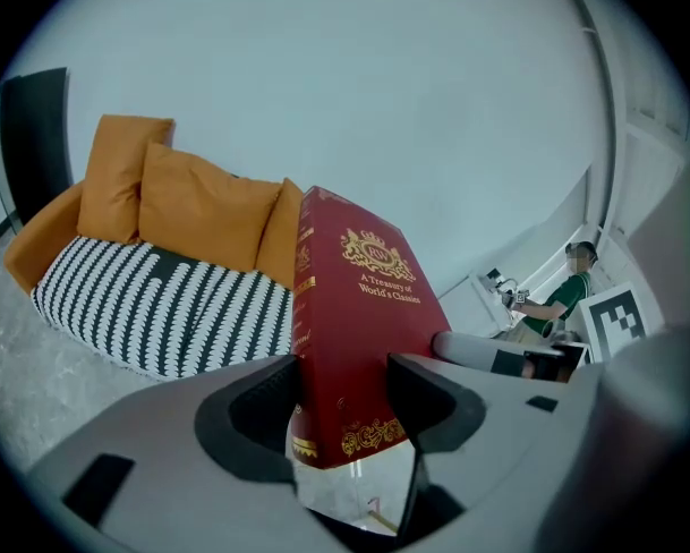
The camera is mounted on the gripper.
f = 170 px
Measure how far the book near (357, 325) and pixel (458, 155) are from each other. It's about 908 millimetres.
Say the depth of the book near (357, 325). Roughly 106 millimetres from the viewpoint.
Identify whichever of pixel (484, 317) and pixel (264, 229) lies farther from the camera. Pixel (484, 317) sits farther back.
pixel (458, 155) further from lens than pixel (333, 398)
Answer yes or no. Yes
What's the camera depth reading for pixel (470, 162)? That's 616 millimetres.
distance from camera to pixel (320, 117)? Maybe 458 millimetres.
